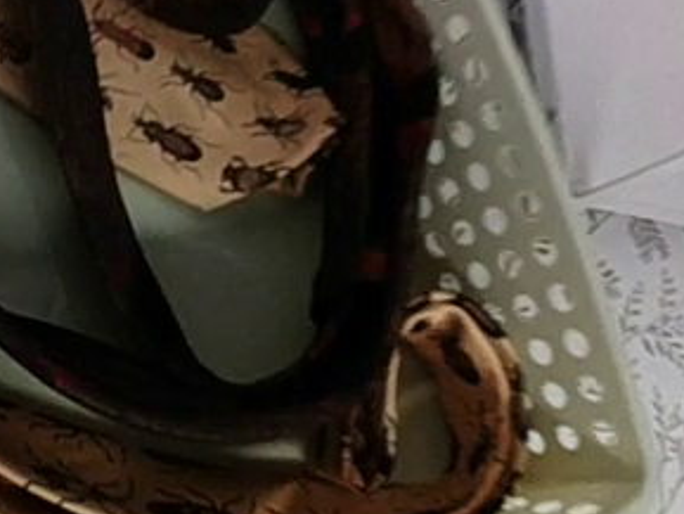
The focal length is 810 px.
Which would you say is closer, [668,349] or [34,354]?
[34,354]

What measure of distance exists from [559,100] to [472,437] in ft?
0.459

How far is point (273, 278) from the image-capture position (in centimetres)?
26.8

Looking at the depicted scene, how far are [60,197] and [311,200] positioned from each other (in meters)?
0.086

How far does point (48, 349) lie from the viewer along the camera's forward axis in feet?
0.664

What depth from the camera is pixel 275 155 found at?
26.4 cm

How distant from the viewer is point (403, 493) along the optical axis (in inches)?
9.39

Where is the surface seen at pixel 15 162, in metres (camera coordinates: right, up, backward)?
(-0.102, 0.028, -0.236)

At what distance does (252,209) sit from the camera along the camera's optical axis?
269 millimetres

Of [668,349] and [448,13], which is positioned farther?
[668,349]

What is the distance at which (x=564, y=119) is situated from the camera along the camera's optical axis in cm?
31.1

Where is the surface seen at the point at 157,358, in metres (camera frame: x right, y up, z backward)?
(-0.053, -0.030, -0.228)

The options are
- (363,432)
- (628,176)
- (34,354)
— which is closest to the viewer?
(34,354)

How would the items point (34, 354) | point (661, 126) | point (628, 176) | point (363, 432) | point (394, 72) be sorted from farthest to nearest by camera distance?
1. point (661, 126)
2. point (628, 176)
3. point (394, 72)
4. point (363, 432)
5. point (34, 354)

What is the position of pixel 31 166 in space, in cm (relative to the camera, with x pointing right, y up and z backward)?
(-9.7, 2.7, -23.8)

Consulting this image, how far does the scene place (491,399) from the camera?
252mm

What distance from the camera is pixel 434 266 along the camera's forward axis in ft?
0.899

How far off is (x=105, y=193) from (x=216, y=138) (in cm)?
4.4

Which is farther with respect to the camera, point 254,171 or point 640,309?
point 640,309

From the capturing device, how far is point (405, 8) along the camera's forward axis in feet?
0.828

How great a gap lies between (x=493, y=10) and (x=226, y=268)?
0.387ft

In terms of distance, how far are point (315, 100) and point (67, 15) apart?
0.088 metres

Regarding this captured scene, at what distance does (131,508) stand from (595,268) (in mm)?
147
